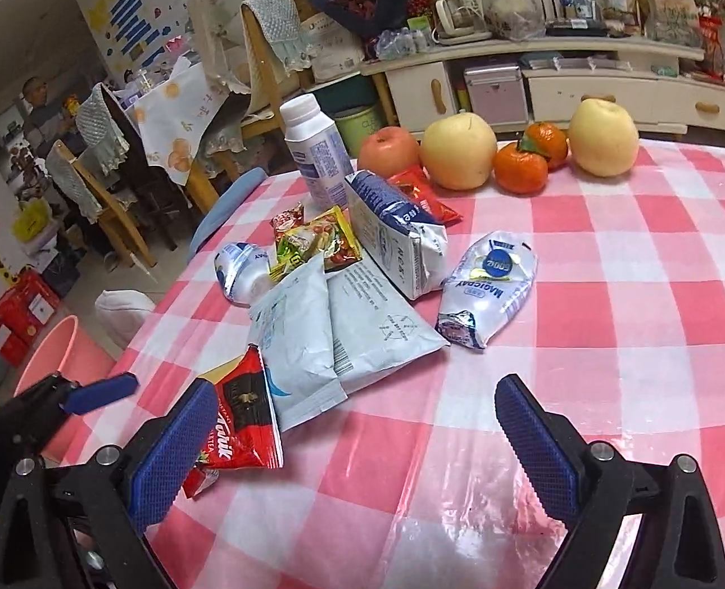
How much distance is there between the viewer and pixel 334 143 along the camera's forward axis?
1.120ft

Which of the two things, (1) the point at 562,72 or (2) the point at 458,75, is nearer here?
(1) the point at 562,72

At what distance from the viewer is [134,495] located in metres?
0.06

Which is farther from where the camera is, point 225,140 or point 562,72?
point 225,140

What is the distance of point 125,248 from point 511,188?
7.236 feet

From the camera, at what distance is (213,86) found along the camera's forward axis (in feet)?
3.73

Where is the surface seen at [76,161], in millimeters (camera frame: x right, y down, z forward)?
(-1410, -644, 1168)

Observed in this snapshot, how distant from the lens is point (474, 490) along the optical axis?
5.99 inches

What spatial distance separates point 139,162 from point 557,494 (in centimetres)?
156.5

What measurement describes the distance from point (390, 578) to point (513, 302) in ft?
0.58

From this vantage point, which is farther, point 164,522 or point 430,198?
point 430,198

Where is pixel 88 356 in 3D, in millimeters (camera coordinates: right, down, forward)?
(-346, 82, 332)

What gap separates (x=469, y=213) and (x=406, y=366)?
16.7 centimetres

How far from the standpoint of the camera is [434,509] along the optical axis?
153 mm

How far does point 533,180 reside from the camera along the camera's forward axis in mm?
282

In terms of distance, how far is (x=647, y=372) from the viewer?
15.1 centimetres

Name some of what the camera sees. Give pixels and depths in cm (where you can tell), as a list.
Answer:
- white bottle (315,149): 33.1 cm
- person (40,109)
- TV cabinet (582,87): 90.8 cm
- blue-white pouch (492,295): 20.7 cm

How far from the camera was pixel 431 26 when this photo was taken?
106.9 cm
